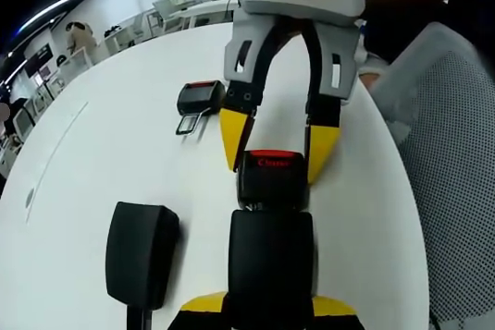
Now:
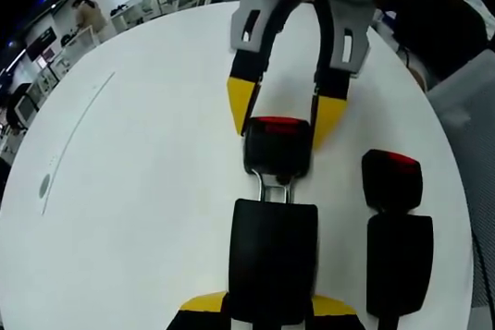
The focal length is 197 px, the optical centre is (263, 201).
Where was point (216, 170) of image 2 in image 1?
[129, 174]
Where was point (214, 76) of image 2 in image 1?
[151, 99]
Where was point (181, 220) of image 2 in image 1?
[102, 212]
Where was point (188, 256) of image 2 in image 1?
[101, 239]
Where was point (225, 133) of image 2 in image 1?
[142, 145]
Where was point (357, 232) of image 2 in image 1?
hidden
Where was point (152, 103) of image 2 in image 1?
[105, 125]
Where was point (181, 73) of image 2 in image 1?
[131, 98]
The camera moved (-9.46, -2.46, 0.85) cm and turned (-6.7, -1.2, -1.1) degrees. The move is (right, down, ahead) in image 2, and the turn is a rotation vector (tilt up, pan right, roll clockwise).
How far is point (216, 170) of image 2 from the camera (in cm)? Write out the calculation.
Match in image 1: (129, 174)
Lens distortion: too large to triangulate
Depth ≈ 15.7 cm
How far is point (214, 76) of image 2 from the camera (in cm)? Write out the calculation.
Match in image 1: (151, 99)
Lens distortion: too large to triangulate
Depth ≈ 19.9 cm
